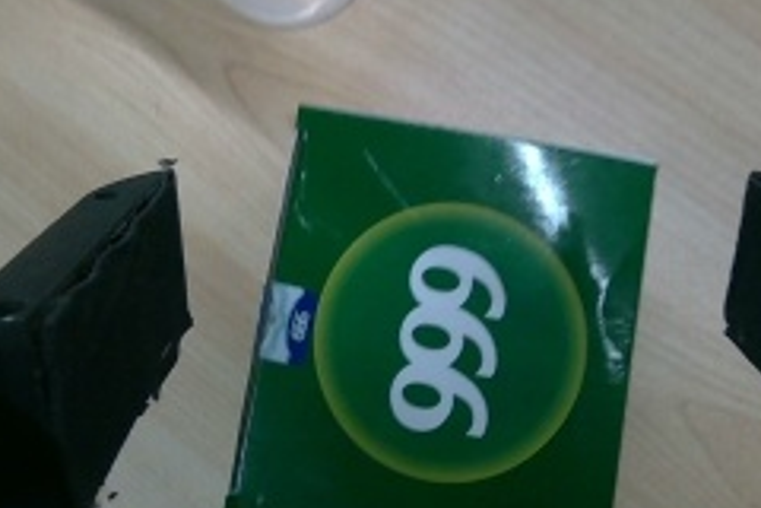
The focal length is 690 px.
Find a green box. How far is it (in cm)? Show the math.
Location: (435, 407)
Endpoints: (261, 315), (628, 372)
Size in the image = sqrt((628 - 261)**2 + (372 - 315)**2) = 371 px
Real size ~ 7.4 cm
Depth = focal length * real size / size in the image = 690 * 7.4 / 371 = 13.8 cm
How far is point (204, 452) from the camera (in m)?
0.210
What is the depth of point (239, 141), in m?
0.223
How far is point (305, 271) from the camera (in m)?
0.139
